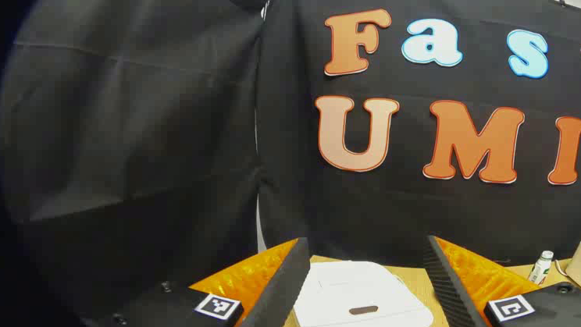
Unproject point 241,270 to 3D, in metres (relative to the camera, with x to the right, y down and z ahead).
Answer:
(-0.025, 0.054, 0.103)

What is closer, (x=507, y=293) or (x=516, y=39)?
(x=507, y=293)

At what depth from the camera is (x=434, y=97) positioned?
671 mm

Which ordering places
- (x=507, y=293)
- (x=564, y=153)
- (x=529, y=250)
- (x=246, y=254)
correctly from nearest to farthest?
(x=507, y=293)
(x=564, y=153)
(x=529, y=250)
(x=246, y=254)

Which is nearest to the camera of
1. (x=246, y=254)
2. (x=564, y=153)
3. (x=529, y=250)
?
(x=564, y=153)

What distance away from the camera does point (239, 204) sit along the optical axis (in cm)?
101.7

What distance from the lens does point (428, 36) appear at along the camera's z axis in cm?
64.9

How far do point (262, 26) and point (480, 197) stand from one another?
1148 mm

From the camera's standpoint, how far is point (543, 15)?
399 millimetres

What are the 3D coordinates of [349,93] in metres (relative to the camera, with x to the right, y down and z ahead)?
(0.194, -0.272, 0.803)

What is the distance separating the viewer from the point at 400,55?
70.5cm

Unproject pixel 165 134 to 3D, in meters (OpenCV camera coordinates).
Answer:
(-0.377, -0.081, 0.673)

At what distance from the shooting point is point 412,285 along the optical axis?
0.584 metres

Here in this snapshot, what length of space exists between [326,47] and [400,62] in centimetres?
28.4

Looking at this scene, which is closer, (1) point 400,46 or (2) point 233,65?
(1) point 400,46

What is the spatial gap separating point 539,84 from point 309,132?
878 mm

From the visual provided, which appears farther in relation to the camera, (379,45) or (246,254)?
(246,254)

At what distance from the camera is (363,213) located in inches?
32.35

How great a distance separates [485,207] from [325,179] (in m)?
0.570

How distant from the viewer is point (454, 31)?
0.600 metres

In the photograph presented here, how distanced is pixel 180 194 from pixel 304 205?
47.5cm

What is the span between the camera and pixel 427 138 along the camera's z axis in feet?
2.277

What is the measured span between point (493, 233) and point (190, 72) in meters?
1.169
